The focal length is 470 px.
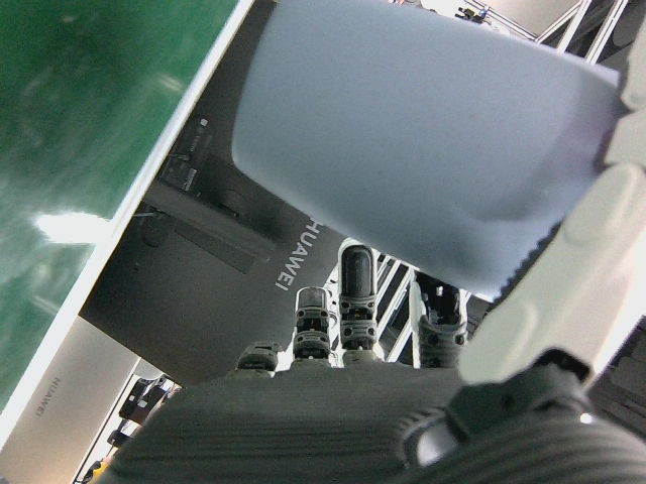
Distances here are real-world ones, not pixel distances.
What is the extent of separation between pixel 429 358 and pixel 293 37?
124mm

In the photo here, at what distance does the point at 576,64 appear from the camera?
0.336 feet

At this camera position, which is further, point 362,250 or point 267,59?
point 362,250

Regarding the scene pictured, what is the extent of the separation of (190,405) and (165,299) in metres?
0.57

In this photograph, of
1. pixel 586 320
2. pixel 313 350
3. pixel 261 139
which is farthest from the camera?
pixel 313 350

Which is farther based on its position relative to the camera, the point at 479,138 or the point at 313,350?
the point at 313,350

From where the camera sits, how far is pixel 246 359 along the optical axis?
18.8 centimetres

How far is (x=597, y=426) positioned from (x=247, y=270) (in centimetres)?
55.7

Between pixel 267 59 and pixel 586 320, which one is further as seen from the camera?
pixel 267 59

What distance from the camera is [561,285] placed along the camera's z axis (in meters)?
0.07

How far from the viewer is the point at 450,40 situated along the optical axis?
10.8cm

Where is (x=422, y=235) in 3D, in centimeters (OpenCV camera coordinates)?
(2.5, -0.3, 11.8)

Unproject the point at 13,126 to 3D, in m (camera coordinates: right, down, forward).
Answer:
(-0.099, -0.038, 0.149)

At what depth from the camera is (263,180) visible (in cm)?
13.5

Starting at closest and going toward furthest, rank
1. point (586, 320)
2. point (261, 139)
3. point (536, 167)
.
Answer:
1. point (586, 320)
2. point (536, 167)
3. point (261, 139)

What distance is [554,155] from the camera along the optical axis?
101 millimetres

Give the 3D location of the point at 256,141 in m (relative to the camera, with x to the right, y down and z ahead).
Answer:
(-0.018, -0.028, 0.124)

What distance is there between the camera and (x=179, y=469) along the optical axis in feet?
0.24

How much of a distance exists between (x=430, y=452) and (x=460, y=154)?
0.209 feet

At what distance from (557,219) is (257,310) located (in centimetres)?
53.0

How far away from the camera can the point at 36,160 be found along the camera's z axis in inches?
6.58

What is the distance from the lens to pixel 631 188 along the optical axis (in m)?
0.07
